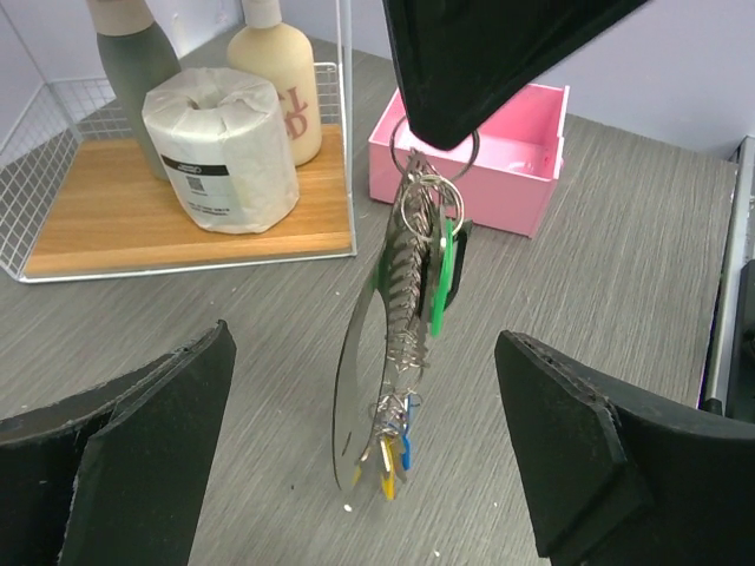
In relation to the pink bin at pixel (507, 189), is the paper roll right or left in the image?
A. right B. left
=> B.
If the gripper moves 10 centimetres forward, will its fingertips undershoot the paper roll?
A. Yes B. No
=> A.
